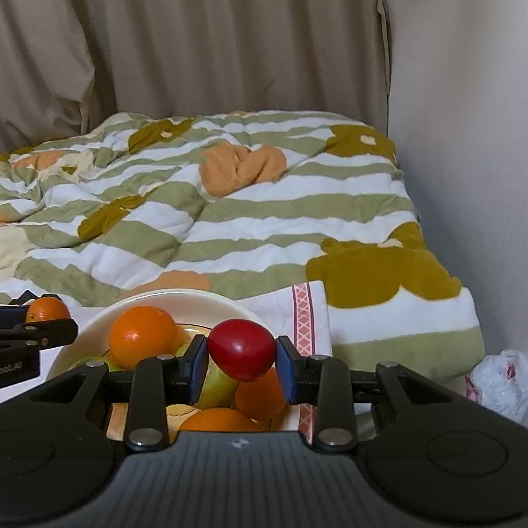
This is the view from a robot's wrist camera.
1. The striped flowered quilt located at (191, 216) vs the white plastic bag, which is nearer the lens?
the white plastic bag
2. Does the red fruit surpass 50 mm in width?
no
